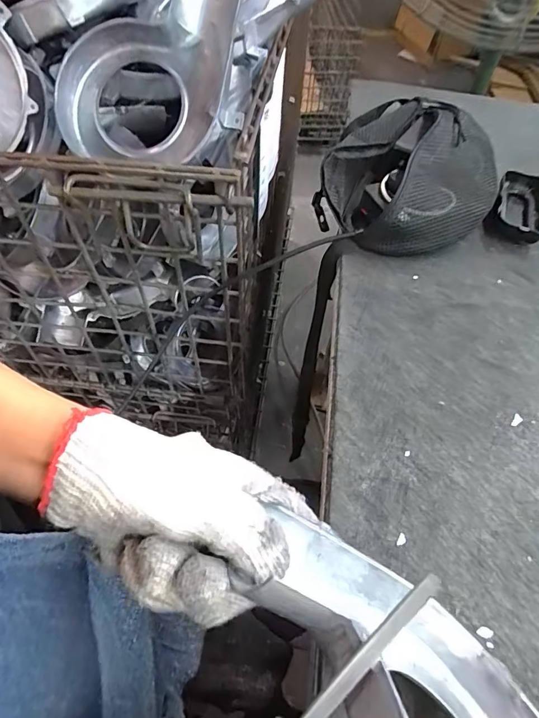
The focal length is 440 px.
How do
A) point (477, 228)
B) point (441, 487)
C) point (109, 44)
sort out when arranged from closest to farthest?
point (441, 487) < point (109, 44) < point (477, 228)

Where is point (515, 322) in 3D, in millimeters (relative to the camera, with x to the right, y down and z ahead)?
(240, -36, 426)

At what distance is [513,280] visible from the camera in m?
0.454

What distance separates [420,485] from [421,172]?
31.6 cm

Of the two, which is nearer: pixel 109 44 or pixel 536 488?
pixel 536 488

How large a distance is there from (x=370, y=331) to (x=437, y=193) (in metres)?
0.181

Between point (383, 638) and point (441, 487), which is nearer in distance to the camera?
point (383, 638)

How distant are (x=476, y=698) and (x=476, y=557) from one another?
0.268 ft

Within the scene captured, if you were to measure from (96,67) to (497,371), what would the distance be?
0.471 meters

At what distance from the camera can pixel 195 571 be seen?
19.6cm

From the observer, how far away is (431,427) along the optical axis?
35.6cm

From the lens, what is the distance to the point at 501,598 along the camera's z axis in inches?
11.55

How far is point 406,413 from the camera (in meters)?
0.361

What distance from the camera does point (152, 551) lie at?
0.638ft

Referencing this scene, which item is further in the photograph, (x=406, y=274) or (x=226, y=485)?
(x=406, y=274)

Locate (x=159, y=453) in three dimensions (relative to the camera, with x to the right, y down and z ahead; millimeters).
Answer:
(-57, 49, 225)

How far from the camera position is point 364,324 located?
1.332 feet

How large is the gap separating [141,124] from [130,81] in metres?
0.103

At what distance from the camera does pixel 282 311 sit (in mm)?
1444

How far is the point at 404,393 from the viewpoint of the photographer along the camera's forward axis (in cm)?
37.2

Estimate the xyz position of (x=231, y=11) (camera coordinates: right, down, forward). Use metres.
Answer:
(-0.034, -0.313, 0.391)

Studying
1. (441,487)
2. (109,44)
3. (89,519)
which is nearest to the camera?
(89,519)

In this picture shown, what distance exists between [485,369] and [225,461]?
0.903 feet
